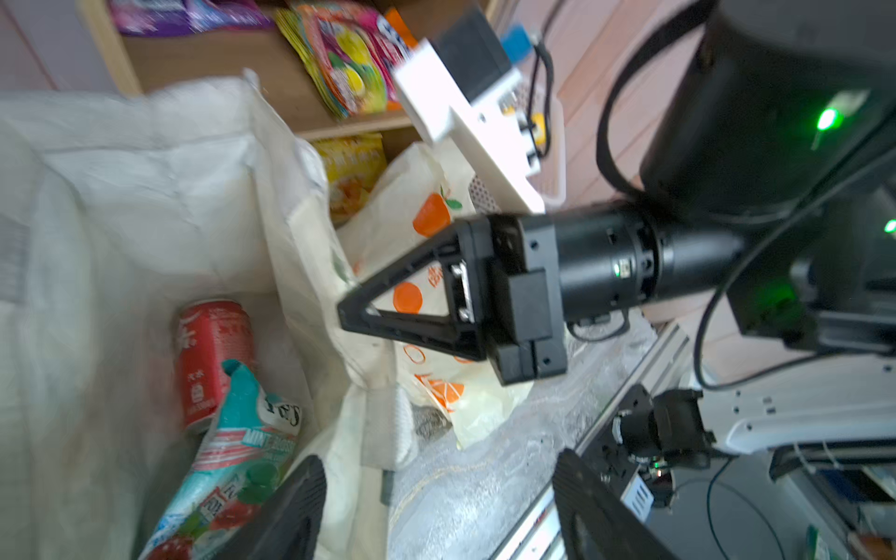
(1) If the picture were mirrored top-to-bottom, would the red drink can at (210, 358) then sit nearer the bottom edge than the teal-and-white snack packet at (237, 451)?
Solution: Yes.
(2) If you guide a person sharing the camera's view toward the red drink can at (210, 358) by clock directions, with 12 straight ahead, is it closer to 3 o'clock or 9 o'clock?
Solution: 9 o'clock.
